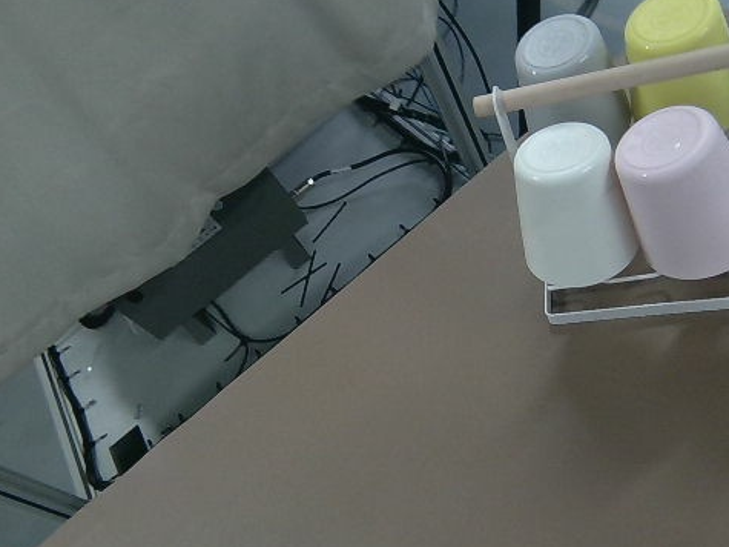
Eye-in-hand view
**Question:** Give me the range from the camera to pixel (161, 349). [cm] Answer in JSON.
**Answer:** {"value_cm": 178.2}

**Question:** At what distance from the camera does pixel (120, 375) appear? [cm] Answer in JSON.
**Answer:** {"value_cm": 179.8}

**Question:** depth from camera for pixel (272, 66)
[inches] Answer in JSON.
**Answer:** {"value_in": 45.3}

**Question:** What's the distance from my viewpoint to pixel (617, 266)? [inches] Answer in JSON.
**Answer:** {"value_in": 17.6}

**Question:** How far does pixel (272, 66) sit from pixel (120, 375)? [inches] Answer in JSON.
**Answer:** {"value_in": 38.8}

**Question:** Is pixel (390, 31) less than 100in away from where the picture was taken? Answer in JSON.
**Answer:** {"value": true}

